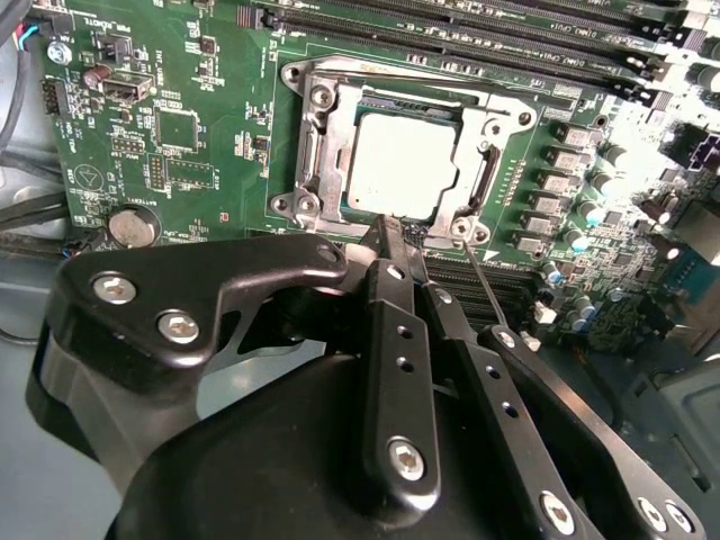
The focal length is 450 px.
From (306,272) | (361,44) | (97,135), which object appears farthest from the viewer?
(97,135)

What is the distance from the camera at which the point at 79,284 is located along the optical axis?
0.07 metres

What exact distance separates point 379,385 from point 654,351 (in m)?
0.22

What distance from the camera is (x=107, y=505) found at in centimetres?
14.6

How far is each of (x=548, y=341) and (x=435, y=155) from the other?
135 millimetres

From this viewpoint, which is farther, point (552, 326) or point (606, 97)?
point (552, 326)

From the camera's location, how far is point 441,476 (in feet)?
0.23

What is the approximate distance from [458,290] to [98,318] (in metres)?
0.19

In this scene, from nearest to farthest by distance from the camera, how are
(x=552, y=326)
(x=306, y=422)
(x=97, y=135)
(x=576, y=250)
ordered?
(x=306, y=422) → (x=97, y=135) → (x=576, y=250) → (x=552, y=326)

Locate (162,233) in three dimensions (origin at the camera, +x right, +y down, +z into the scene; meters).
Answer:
(-0.093, -0.016, 0.210)

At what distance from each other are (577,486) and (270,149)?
159mm

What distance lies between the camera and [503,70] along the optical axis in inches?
6.64

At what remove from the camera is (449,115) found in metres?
0.18

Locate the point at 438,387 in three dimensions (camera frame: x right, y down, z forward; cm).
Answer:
(1.7, 2.5, 9.4)

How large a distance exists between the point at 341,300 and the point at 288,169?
0.10 meters

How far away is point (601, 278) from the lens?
0.23 m

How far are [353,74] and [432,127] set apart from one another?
3.7cm

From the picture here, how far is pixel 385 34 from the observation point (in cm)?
16.0

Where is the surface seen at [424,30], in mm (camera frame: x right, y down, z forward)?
(24, -86, 160)

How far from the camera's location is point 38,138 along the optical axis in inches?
7.82

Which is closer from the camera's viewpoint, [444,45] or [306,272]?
[306,272]

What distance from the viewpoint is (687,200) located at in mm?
201

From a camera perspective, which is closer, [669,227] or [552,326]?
[669,227]
